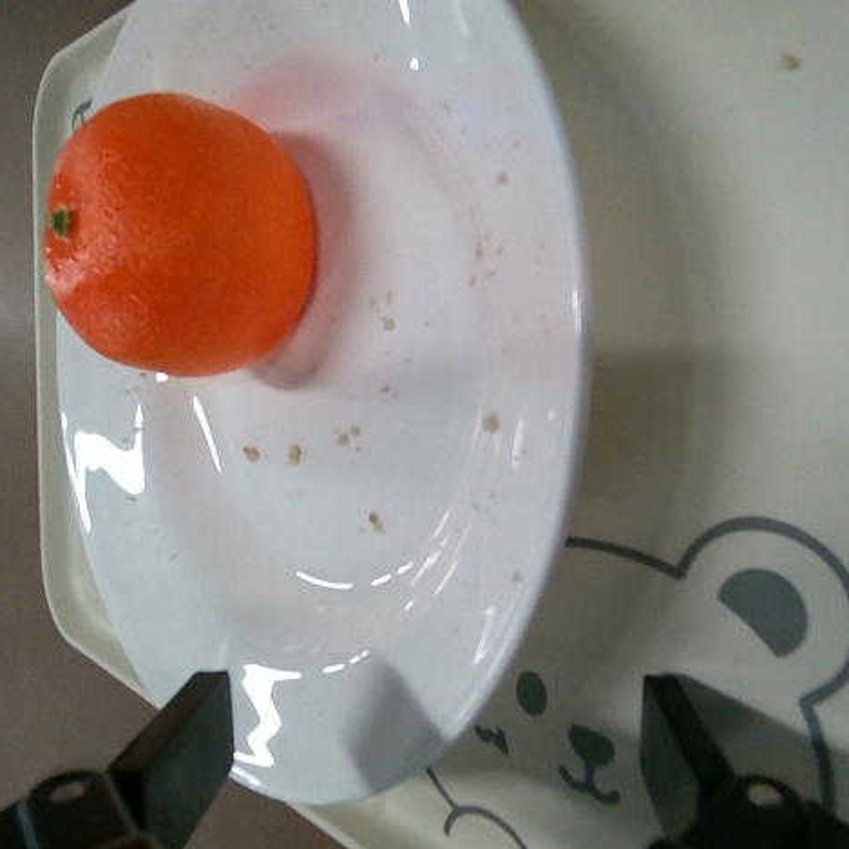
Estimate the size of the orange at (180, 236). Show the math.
True size ≈ 6.5 cm
Opposite edges: (158, 370), (203, 102)
Apparent size = √((203 − 158)² + (370 − 102)²) = 272 px
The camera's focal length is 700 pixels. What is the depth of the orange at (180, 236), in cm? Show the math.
Depth = focal length × true size / apparent size = 700 × 6.5 / 272 = 16.7 cm
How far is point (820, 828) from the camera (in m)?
0.103
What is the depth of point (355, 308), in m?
0.178
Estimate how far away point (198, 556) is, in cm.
21.4
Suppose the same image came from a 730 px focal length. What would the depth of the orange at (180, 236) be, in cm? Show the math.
Depth = focal length × true size / apparent size = 730 × 6.5 / 272 = 17.4 cm
